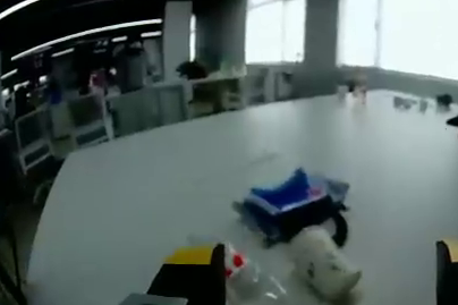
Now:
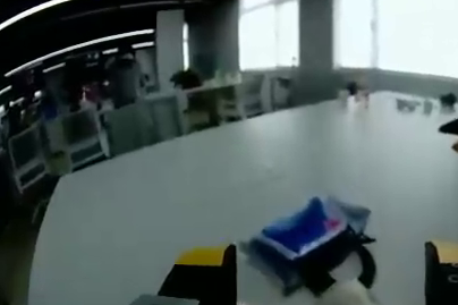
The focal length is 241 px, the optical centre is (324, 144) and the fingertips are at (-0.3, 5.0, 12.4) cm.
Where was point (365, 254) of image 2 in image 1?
[340, 220]
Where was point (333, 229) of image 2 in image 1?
[314, 196]
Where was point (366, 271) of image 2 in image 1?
[339, 233]
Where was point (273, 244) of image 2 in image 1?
[259, 200]
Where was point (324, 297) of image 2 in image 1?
[294, 242]
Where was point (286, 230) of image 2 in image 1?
[271, 191]
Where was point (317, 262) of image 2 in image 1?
[296, 220]
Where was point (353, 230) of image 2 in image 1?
[331, 199]
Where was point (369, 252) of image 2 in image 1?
[344, 219]
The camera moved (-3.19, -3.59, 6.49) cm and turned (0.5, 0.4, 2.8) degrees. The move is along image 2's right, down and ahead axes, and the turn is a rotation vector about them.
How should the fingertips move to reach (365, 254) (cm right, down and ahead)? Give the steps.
Same point in image 1: (340, 220)
Lens distortion: too large to triangulate
Estimated depth ≈ 33.6 cm
Right of the camera ≈ 6.2 cm
Down from the camera ≈ 16.7 cm
From the fingertips = (right, down, depth) - fingertips = (6.2, 16.7, 33.6) - (-0.3, 5.0, 12.4) = (6.5, 11.7, 21.2) cm
Between the fingers? no
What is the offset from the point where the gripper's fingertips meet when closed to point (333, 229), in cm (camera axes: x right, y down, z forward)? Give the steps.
Same point in image 1: (314, 196)
Lens distortion: too large to triangulate
Estimated depth ≈ 36.8 cm
Right of the camera ≈ 1.5 cm
Down from the camera ≈ 13.6 cm
From the fingertips = (right, down, depth) - fingertips = (1.5, 13.6, 36.8) - (-0.3, 5.0, 12.4) = (1.8, 8.6, 24.4) cm
Between the fingers? no
